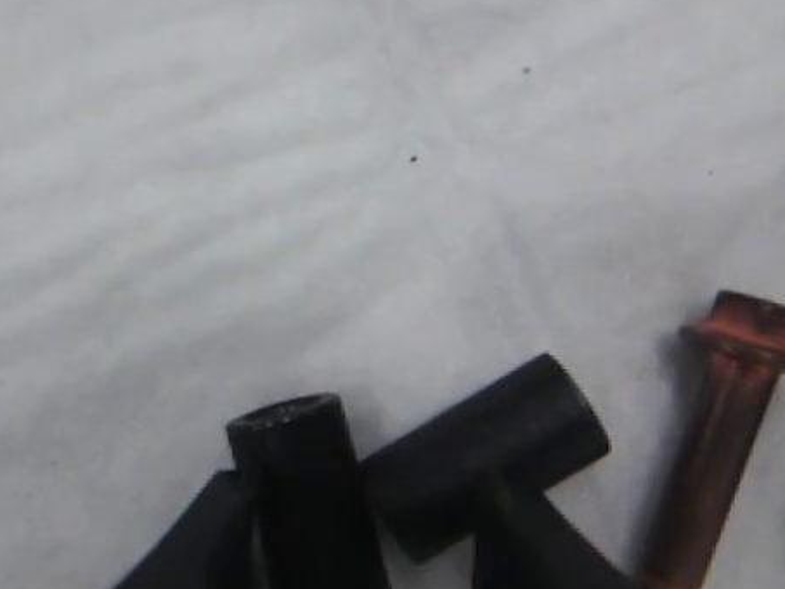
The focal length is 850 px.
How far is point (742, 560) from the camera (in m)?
0.144
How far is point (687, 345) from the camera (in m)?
0.142
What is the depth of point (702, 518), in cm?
13.6
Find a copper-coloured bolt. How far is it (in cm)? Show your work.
Location: (728, 435)
Edge pixels: (637, 561), (780, 304)
Size in pixels = sqrt((780 - 637)**2 + (561 - 304)**2) = 294 px
Physical size ~ 4.8 cm
Depth = focal length * physical size / size in pixels = 850 * 4.8 / 294 = 13.9 cm
